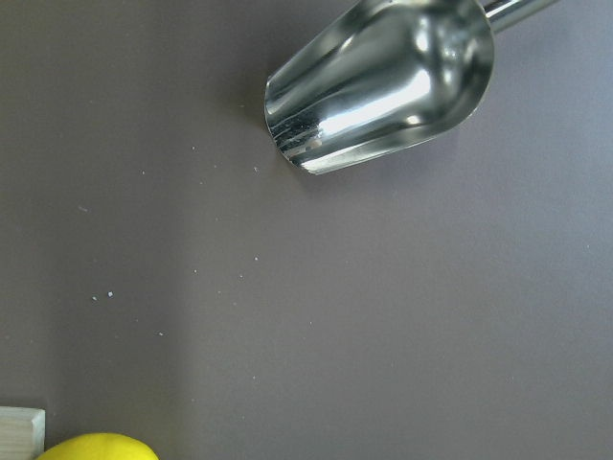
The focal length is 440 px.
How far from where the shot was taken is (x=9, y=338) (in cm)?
30.1

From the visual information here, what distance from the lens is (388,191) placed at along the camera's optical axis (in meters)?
0.32

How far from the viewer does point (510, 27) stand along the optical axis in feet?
1.02

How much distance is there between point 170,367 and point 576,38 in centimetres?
37.6

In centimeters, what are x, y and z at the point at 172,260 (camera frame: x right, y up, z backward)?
(-9.3, -2.2, -30.7)

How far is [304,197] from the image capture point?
0.31 meters

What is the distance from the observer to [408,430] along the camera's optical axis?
0.34 meters

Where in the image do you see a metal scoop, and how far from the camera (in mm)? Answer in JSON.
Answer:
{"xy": [383, 82], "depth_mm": 264}

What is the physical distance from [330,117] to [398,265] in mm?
120

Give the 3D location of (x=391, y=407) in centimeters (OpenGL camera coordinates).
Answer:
(6.3, -13.5, -33.4)

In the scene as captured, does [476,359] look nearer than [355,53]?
No

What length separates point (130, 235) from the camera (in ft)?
0.99

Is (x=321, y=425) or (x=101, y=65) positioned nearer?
(x=101, y=65)

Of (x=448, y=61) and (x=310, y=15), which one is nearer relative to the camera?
(x=448, y=61)

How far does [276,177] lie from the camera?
1.014 feet

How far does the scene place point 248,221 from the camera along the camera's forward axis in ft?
1.02

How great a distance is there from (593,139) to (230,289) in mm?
290

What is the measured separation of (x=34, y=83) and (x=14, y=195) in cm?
7.5
